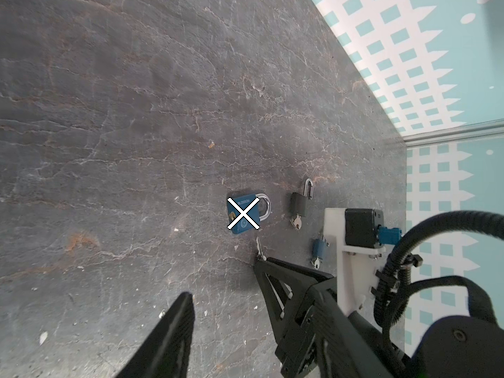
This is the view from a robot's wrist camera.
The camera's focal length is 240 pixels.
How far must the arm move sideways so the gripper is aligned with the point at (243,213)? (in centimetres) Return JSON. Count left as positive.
{"left_cm": 0.7}
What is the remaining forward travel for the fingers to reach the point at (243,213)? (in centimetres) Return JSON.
{"answer_cm": 15.5}
